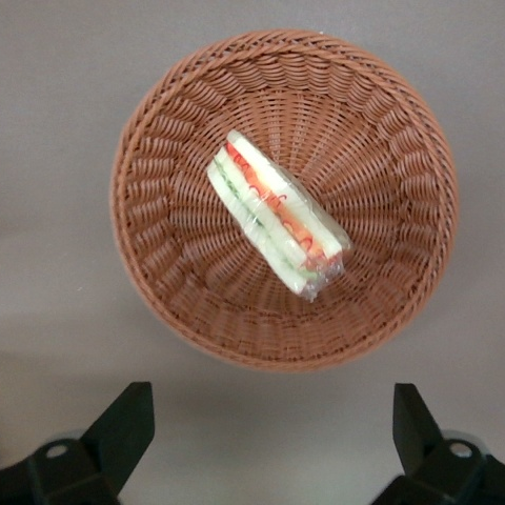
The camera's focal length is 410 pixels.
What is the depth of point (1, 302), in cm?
42.4
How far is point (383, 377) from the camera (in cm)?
45.6
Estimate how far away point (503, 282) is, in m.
0.421
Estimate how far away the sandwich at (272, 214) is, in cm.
30.2
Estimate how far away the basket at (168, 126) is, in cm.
34.1
